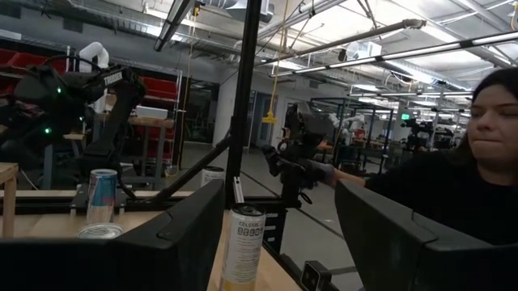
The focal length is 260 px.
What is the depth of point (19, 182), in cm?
275.7
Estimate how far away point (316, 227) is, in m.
3.15
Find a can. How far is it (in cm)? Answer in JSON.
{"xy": [247, 215], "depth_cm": 38.9}
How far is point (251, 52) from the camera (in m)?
0.79
